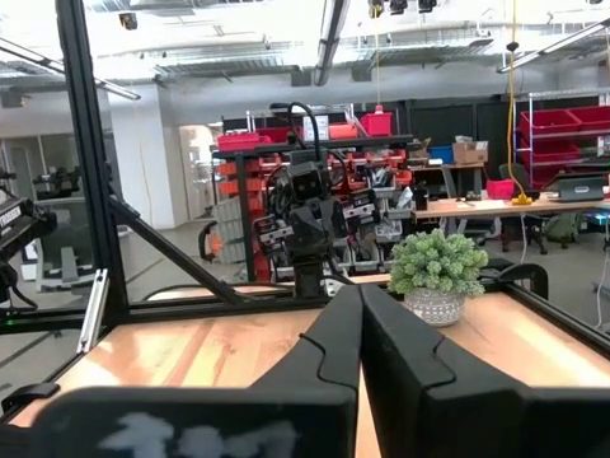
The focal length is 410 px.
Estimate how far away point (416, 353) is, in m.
0.068
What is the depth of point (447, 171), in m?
3.611
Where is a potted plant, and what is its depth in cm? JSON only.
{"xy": [440, 261], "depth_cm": 60.0}
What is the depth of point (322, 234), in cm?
54.9
